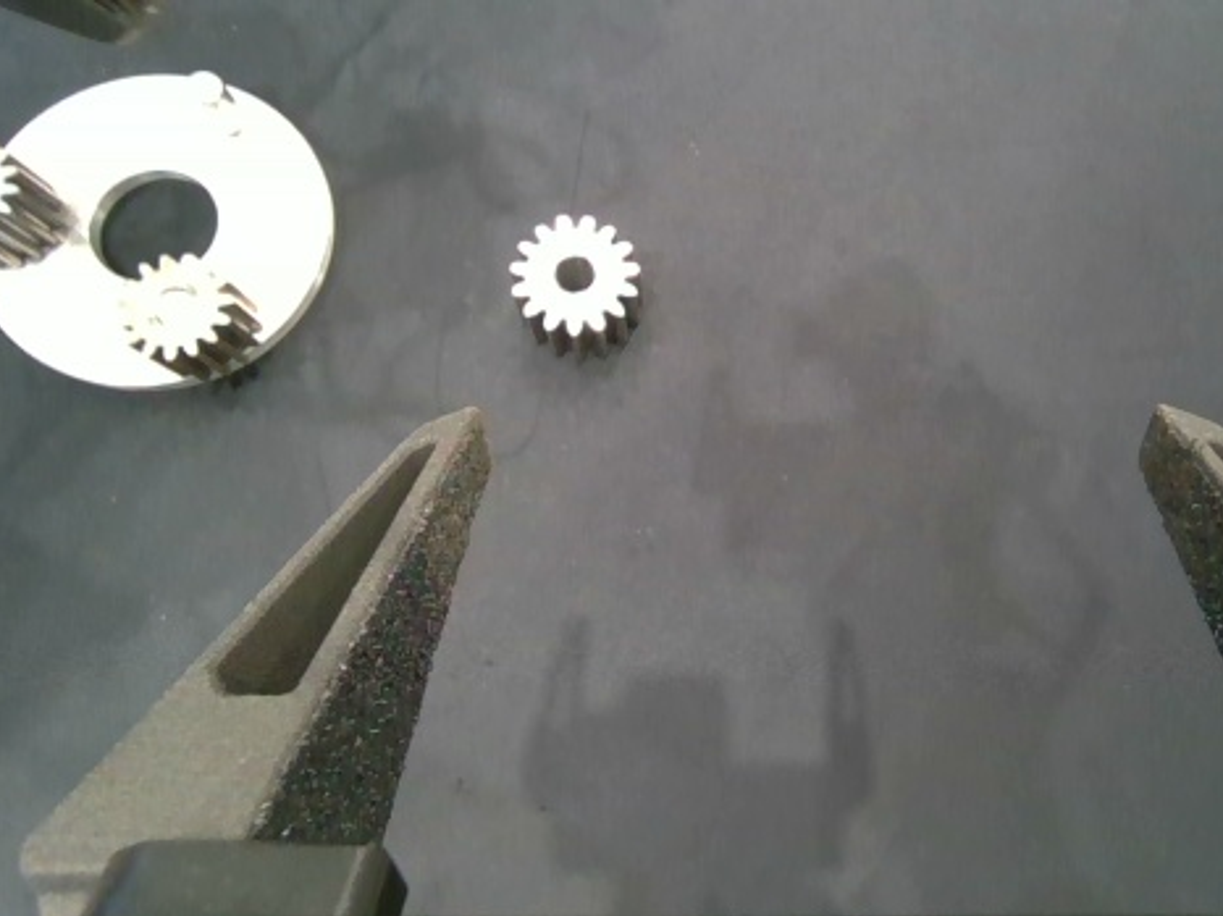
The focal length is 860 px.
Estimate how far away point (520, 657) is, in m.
0.33
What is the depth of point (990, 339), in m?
0.37
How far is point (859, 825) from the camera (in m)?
0.33
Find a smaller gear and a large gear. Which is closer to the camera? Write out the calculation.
Smaller gear: pixel (190, 318), depth ≈ 31.4 cm
Large gear: pixel (576, 271), depth ≈ 34.8 cm
Compare the depths: 31.4 < 34.8
Closer: smaller gear
